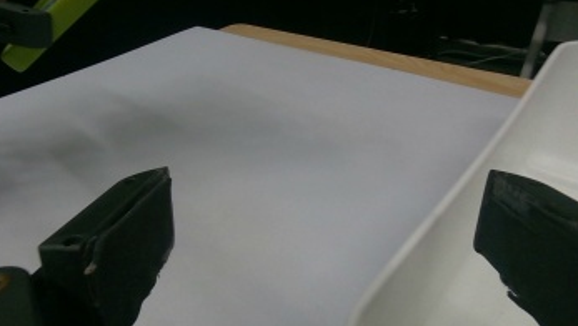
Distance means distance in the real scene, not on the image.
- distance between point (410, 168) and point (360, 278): 116 mm
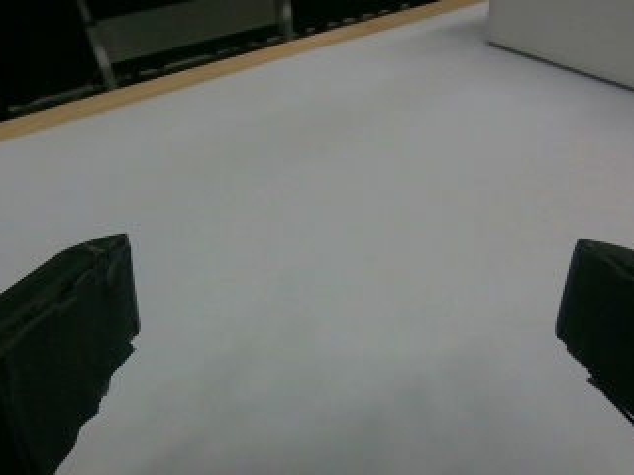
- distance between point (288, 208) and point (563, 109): 243 mm
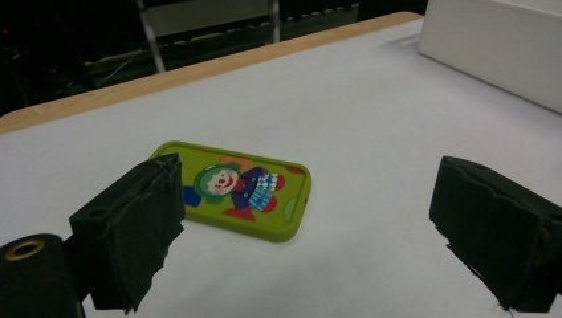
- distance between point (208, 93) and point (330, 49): 221 mm
